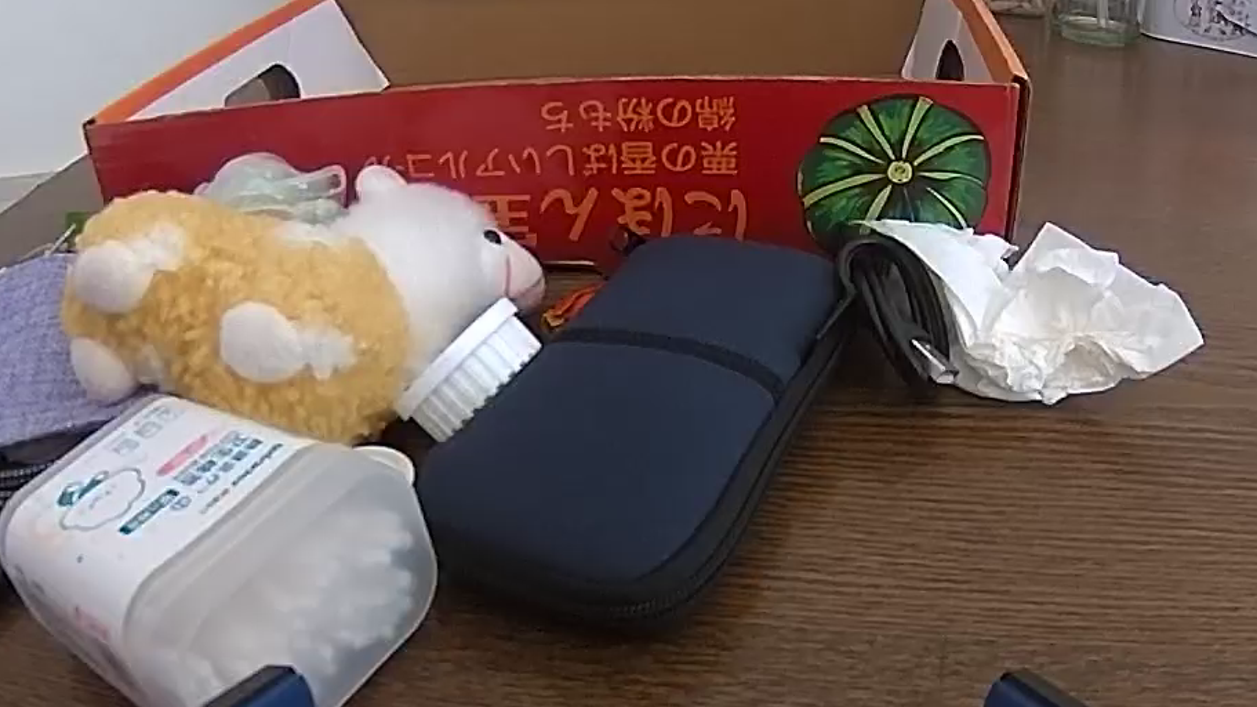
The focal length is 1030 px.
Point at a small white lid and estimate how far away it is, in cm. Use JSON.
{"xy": [500, 343], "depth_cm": 25.4}
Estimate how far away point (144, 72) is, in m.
0.941
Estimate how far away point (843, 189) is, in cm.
30.7
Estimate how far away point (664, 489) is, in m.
0.214
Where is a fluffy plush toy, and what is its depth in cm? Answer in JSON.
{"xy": [286, 325], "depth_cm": 22.8}
